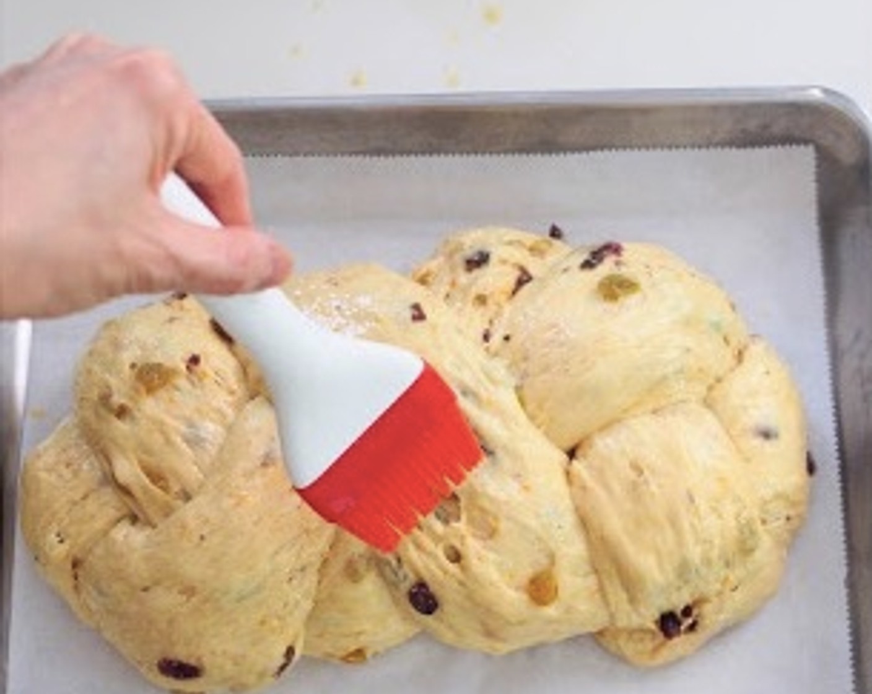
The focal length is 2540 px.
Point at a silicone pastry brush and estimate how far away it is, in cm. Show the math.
Position in the image: (346, 410)
Edge pixels: (160, 193), (433, 507)
Apparent size = √((433 - 160)² + (507 - 193)²) = 416 px
Actual size ≈ 11.9 cm
Depth = focal length × actual size / apparent size = 2540 × 11.9 / 416 = 72.7 cm
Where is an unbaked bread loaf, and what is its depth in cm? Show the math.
Position in the image: (509, 552)
Edge pixels: (27, 521), (802, 423)
Apparent size = √((802 - 27)² + (521 - 423)²) = 781 px
Actual size ≈ 23.7 cm
Depth = focal length × actual size / apparent size = 2540 × 23.7 / 781 = 77.1 cm
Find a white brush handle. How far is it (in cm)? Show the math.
Position in the image: (305, 362)
Edge pixels: (163, 184), (362, 433)
Apparent size = √((362 - 163)² + (433 - 184)²) = 319 px
Actual size ≈ 9.1 cm
Depth = focal length × actual size / apparent size = 2540 × 9.1 / 319 = 72.5 cm
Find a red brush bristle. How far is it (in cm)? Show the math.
Position in the image: (399, 465)
Edge pixels: (341, 525), (456, 399)
Apparent size = √((456 - 341)² + (525 - 399)²) = 171 px
Actual size ≈ 4.9 cm
Depth = focal length × actual size / apparent size = 2540 × 4.9 / 171 = 72.8 cm
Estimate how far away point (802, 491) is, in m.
0.789
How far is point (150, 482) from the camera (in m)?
0.769
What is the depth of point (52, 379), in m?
0.839
